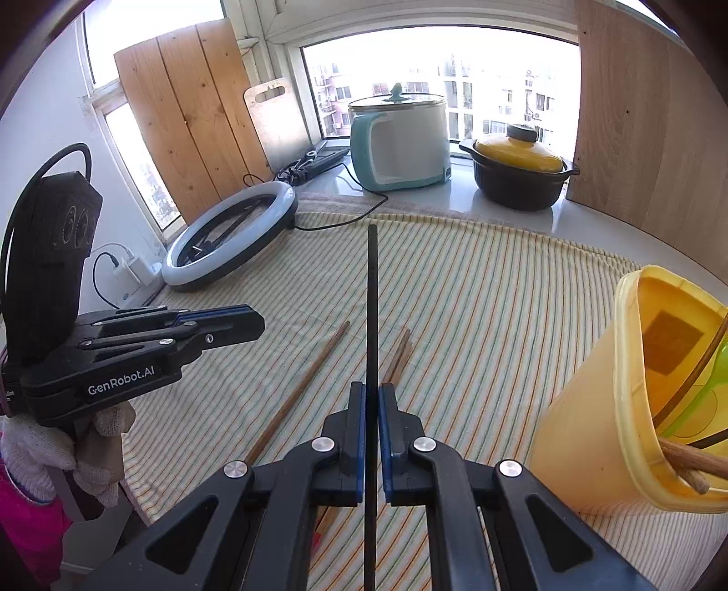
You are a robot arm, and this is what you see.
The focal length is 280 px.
### is the camera less than 11 cm away from pixel (427, 429)
No.

### What's the distance from my viewpoint to pixel (264, 137)? Reply in plain English.
It's about 51.7 cm away.

### Pixel (511, 441) is how far from the camera? Reply in plain English.
I'd estimate 17.8 cm.

### How far would I have to move to get from pixel (511, 441) to pixel (535, 138) in a straight line? Reply in plain English.
I'd say 41.1 cm.

### distance pixel (521, 364) and pixel (419, 134)
Reply in plain English.
roughly 35.4 cm

### How far away from the viewer does pixel (521, 364) sit? Reply in plain English.
That's 21.5 cm.

